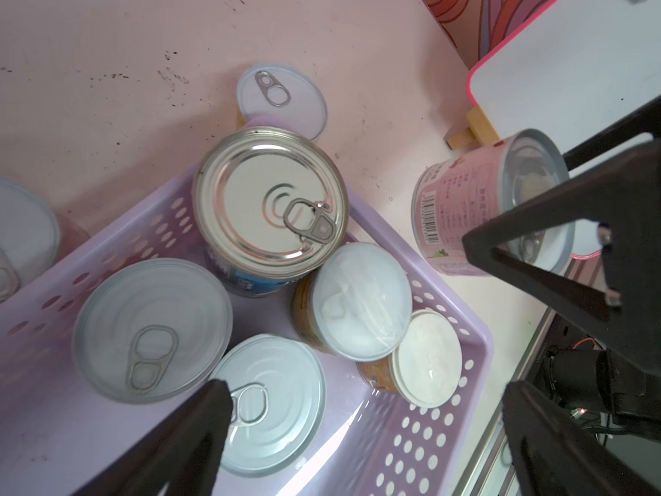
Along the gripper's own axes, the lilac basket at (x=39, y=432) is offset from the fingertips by 19.7 cm left, 9.1 cm down and 4.2 cm forward.
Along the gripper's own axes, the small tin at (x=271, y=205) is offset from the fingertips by 5.4 cm left, 2.8 cm up and 9.1 cm forward.
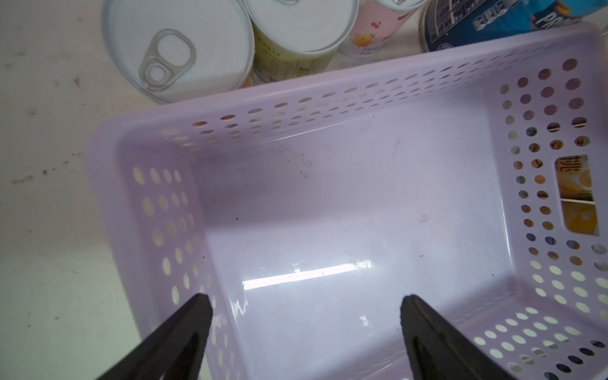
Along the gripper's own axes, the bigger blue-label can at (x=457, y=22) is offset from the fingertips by 13.2 cm right, 12.4 cm up and 16.2 cm forward.
